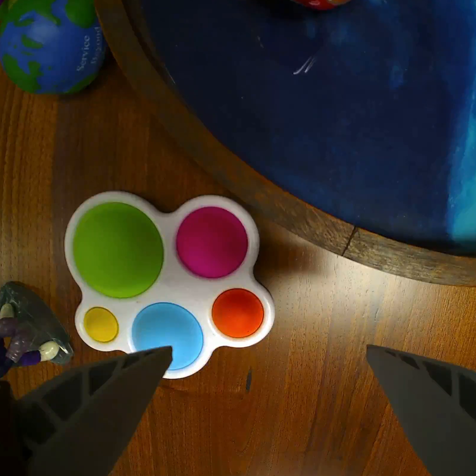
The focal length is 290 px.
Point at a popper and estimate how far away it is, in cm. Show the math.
Location: (166, 280)
Opposite edges: (159, 210), (183, 377)
Span in the image = √((183 - 159)² + (377 - 210)²) = 169 px
True span ≈ 11.1 cm
Depth = focal length × true span / span in the image = 290 × 11.1 / 169 = 19.0 cm
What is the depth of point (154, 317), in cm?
18.3
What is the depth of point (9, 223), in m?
0.18
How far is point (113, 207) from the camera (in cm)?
17.0
